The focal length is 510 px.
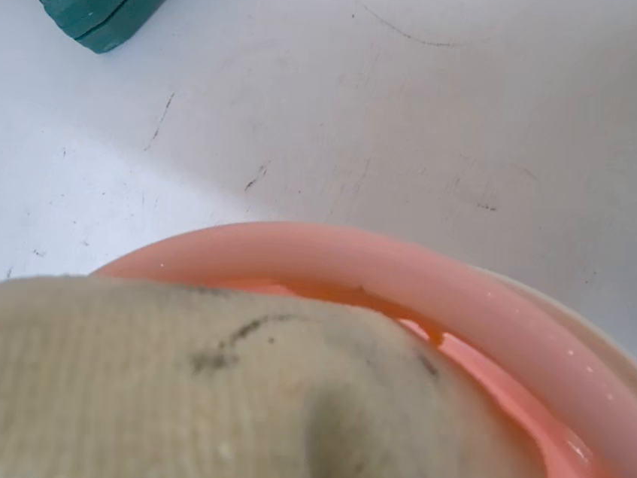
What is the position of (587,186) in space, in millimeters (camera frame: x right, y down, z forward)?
(162, -28, 308)

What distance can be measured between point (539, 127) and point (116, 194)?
0.301m

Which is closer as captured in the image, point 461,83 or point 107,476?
point 107,476

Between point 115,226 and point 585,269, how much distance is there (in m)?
0.323

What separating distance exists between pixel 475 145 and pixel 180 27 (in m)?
0.244

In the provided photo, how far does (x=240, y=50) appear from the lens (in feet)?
1.299

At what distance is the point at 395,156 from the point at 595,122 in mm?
122

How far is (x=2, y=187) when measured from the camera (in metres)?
0.423

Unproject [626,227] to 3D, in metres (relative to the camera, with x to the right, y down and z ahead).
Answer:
(0.180, -0.005, 0.297)

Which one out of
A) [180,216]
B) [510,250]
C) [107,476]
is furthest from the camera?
[180,216]

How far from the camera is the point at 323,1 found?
388 millimetres

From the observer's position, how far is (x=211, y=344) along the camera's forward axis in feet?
0.251

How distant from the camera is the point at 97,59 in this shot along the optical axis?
0.430m

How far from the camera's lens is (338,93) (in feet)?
1.202

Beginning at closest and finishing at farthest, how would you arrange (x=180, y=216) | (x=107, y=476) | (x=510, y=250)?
(x=107, y=476)
(x=510, y=250)
(x=180, y=216)

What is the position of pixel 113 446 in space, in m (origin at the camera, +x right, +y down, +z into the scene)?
(-0.025, 0.024, 0.060)

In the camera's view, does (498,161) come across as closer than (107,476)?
No

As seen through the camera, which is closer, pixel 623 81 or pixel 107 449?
pixel 107 449

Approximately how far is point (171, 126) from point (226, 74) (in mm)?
56

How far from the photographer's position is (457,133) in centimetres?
33.7

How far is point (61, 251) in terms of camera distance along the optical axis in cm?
39.3

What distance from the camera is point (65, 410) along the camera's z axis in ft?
0.199

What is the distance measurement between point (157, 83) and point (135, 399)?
38.1 cm
